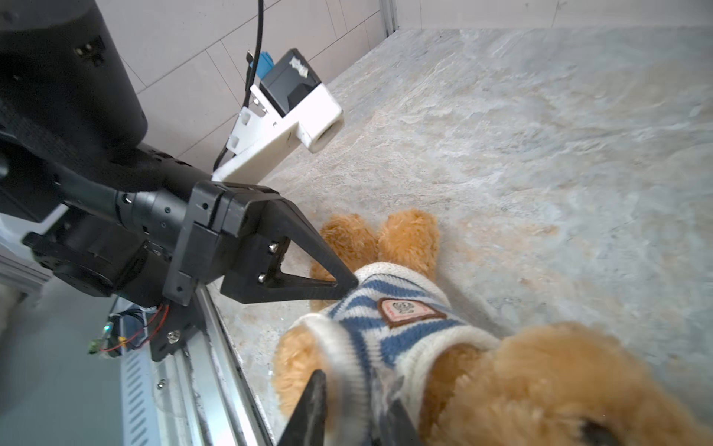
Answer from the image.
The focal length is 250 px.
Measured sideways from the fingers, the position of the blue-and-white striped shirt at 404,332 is 2.8cm right.
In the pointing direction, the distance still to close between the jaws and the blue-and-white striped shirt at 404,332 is 1.9cm.
